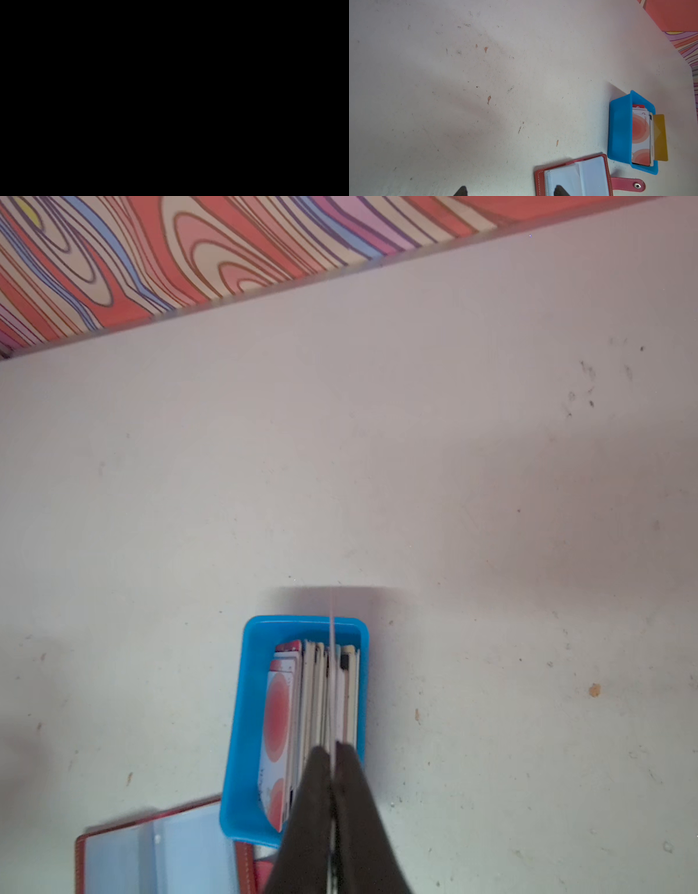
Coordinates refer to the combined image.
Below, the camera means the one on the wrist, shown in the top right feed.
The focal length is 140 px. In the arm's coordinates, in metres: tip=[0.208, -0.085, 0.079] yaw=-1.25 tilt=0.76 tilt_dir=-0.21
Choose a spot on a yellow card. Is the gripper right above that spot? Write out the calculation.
Yellow card: pixel (661, 136)
Going straight down, the gripper lands at: (483, 174)
Offset right in the image ≈ 0.326 m
Offset up in the image ≈ 0.042 m
Image right, in the arm's axes = (cos(yaw), sin(yaw)) = (cos(-1.25), sin(-1.25)) = (0.315, -0.949)
Image up, in the arm's axes = (-sin(yaw), cos(yaw)) = (0.949, 0.315)
Move = offset right × image right + offset up × image up = 0.326 × (0.315, -0.949) + 0.042 × (0.949, 0.315) = (0.143, -0.296) m
New position = tip + move = (0.208, -0.085) + (0.143, -0.296) = (0.351, -0.381) m
Distance to move = √(0.143² + (-0.296)²) = 0.329 m
Lined up (within 0.02 m)? 0.329 ≥ 0.02, so no
